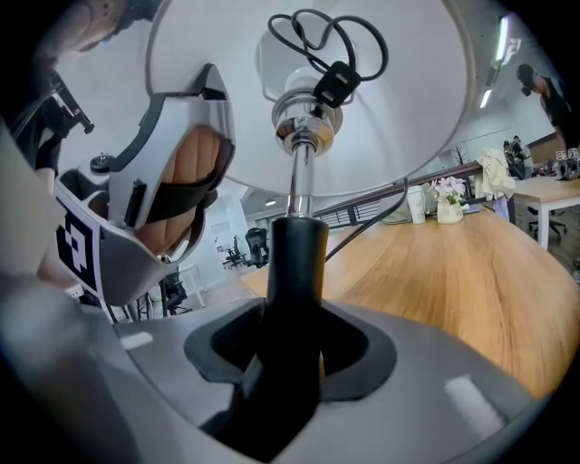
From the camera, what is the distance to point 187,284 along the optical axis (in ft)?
7.824

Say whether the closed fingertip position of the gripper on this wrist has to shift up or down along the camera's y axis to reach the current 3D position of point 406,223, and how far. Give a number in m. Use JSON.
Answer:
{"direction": "up", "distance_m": 0.097}

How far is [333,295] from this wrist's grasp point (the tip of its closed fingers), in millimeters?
244

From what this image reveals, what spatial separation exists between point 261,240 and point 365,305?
2.536 metres

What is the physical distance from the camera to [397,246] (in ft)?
1.385

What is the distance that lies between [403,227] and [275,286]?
76.2 centimetres

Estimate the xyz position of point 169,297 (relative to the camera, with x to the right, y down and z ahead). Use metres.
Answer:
(-1.809, 0.995, 1.534)

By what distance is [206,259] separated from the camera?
10.686ft

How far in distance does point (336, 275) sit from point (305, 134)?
0.392m

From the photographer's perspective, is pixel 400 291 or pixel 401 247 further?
pixel 401 247

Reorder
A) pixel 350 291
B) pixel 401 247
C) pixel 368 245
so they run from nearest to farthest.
pixel 350 291, pixel 401 247, pixel 368 245

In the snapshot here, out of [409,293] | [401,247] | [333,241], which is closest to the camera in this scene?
[409,293]

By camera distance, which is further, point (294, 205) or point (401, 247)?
point (401, 247)

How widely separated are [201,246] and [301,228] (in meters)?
3.983

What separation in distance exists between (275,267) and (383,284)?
11.74 inches

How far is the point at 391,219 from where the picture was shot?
0.724 metres

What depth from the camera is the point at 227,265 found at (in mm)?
4056

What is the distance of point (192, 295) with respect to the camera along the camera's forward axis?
238.5 centimetres

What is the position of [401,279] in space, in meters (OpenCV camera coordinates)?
(0.247, 0.108, 0.247)

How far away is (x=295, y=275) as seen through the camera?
0.267ft

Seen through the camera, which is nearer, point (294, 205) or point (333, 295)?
point (294, 205)

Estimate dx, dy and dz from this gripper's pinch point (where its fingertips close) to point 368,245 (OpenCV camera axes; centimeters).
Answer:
(34.6, 0.8, 44.5)

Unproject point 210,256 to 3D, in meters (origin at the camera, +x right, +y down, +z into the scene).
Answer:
(-2.148, 0.688, 3.341)

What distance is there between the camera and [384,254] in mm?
406

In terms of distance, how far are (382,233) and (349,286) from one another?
0.480 meters

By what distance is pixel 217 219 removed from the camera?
3.912 metres
